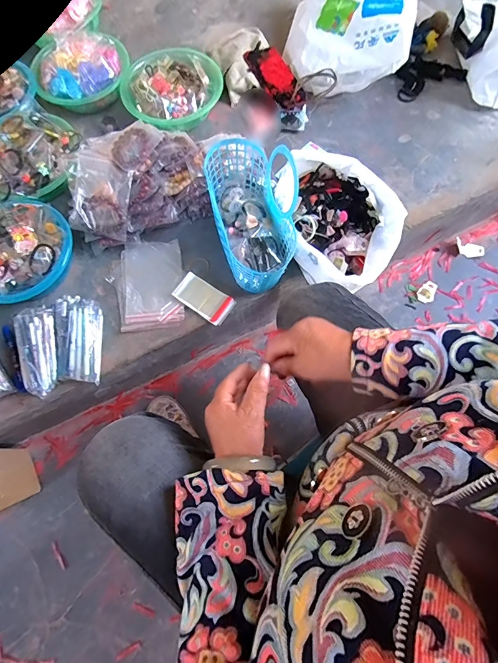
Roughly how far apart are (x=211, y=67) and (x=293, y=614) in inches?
41.78

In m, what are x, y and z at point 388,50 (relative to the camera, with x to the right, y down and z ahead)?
(0.318, -0.643, 0.809)

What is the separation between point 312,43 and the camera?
0.889m

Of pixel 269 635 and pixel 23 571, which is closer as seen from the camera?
pixel 269 635

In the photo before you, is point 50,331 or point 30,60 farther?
point 30,60

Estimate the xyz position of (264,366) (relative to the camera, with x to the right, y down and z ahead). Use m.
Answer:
(0.017, 0.038, 0.395)

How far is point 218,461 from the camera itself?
1.172ft

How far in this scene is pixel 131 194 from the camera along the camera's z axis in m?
0.734

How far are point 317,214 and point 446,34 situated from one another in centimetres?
72.1

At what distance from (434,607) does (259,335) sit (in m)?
0.781

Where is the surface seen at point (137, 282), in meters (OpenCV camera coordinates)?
(-0.237, -0.106, 0.757)

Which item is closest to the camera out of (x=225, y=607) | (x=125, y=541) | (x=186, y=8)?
(x=225, y=607)

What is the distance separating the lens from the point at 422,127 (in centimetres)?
88.2

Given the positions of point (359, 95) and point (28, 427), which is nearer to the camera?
point (28, 427)

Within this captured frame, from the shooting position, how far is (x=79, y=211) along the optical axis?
2.390 feet

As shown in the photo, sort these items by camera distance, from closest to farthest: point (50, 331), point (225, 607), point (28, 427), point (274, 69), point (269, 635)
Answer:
point (269, 635), point (225, 607), point (50, 331), point (28, 427), point (274, 69)

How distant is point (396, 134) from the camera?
2.880 feet

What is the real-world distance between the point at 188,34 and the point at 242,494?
4.008 ft

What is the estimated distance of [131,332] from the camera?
2.388 feet

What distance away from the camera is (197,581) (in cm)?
31.1

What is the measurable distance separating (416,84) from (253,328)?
29.75 inches

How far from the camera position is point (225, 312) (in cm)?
73.4

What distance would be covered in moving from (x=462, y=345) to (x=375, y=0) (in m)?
0.937
